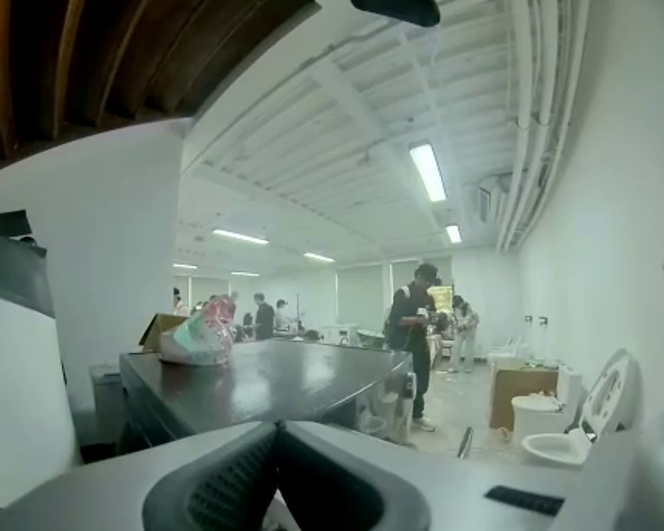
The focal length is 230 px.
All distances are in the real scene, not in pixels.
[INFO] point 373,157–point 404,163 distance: 52 centimeters.
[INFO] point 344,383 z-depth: 37 centimeters.
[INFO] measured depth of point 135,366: 35 centimeters.
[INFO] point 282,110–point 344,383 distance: 223 centimeters.
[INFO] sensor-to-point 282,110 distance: 190 centimeters.
